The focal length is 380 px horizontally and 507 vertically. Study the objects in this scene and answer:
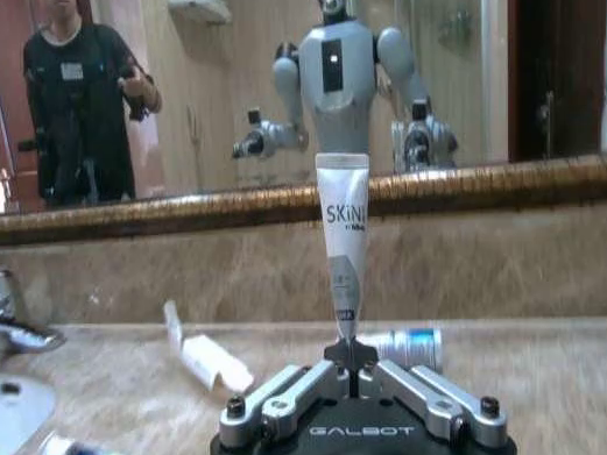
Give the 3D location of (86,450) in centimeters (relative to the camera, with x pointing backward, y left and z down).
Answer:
(-42.3, 23.3, 18.1)

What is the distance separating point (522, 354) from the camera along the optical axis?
1.559 feet

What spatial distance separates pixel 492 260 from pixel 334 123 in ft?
3.138

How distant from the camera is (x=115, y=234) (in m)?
0.719

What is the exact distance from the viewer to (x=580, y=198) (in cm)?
49.2

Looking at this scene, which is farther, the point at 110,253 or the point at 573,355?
the point at 110,253

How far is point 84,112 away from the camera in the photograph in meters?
1.647

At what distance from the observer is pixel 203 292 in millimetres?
683

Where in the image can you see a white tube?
[341, 232]

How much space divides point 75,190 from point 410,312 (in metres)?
1.548

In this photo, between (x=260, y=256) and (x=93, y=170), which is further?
(x=93, y=170)

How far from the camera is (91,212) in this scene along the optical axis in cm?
70.7

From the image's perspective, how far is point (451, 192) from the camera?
0.528 m

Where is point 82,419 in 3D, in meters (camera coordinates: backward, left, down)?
(-0.510, 0.287, 0.188)

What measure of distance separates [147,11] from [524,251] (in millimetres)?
2397

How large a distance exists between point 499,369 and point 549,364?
6.2 cm

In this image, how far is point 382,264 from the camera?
58.3 centimetres
